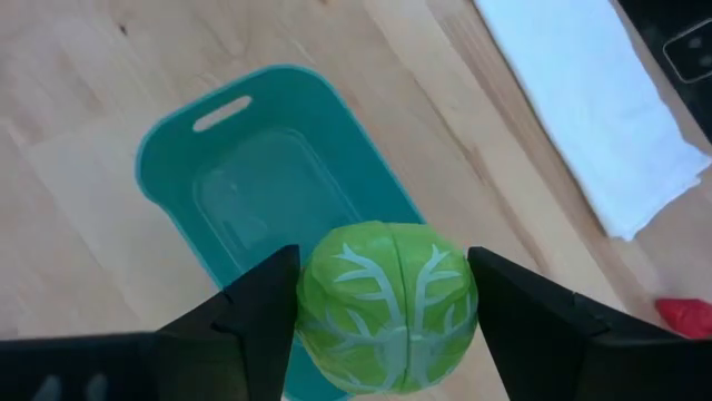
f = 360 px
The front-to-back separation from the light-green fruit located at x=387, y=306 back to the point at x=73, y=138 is 11.7 centimetres.
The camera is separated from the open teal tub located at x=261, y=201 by 22.1 centimetres.
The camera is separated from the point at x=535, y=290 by 7.6 centimetres.
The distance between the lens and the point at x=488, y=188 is 26.4 centimetres.
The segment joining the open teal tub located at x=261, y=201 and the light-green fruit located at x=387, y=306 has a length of 15.3 centimetres.
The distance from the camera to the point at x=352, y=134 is 18.9 centimetres.
